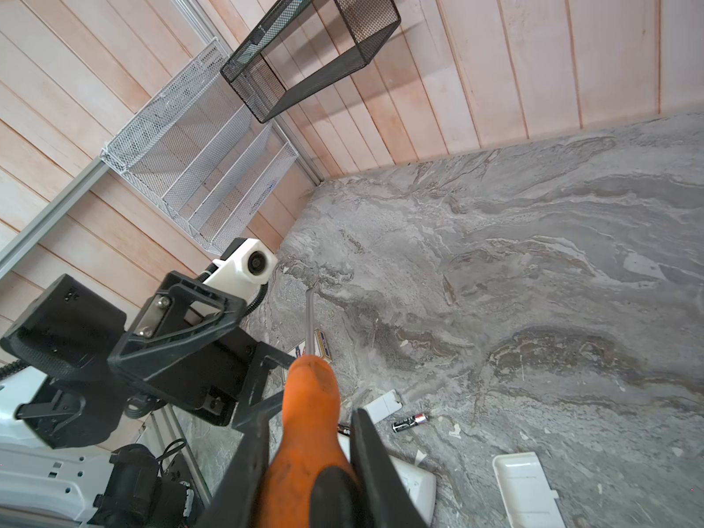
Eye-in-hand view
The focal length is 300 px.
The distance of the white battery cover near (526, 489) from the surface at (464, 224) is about 12.8 inches.
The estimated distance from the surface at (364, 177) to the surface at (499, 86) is 13.1 inches.
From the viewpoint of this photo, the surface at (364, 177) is 30.4 inches away.
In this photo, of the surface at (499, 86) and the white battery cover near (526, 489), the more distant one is the surface at (499, 86).
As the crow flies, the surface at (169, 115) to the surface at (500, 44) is 24.6 inches.
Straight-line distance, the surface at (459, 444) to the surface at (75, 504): 18.1 inches.
